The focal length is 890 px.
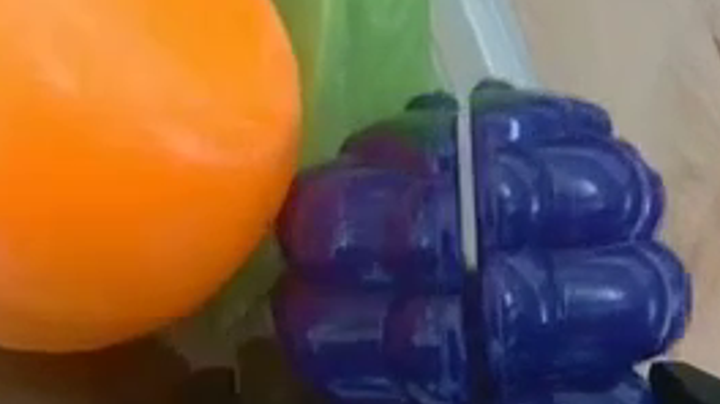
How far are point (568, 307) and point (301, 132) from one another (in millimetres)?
38

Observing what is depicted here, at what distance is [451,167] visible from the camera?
0.306ft

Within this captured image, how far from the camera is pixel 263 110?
92 mm

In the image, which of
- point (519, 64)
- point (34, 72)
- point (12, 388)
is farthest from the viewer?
point (519, 64)

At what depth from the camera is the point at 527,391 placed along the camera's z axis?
9.1cm

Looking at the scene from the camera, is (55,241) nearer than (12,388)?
Yes

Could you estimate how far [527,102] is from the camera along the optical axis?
97 mm

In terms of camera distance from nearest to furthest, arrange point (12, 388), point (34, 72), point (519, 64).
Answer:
point (34, 72), point (12, 388), point (519, 64)

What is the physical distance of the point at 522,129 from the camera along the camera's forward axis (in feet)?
0.310

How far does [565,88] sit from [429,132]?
0.104 meters

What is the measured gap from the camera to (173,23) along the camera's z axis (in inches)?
3.41

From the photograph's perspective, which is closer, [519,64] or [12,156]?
[12,156]

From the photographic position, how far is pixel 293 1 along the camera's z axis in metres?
0.114

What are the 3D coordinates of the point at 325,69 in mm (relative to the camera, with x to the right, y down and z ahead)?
(-4, -16, 111)

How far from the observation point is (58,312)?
0.089 m

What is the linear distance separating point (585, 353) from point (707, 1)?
137 mm

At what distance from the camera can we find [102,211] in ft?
0.275

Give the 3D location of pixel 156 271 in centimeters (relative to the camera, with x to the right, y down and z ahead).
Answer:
(-2.0, 0.7, 8.9)

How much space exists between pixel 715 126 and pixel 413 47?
0.104m

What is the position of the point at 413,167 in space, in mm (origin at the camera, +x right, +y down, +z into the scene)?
(6, -3, 94)

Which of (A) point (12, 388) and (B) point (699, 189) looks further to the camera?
(B) point (699, 189)

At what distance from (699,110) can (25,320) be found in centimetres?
15.5

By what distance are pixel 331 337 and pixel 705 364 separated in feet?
0.409
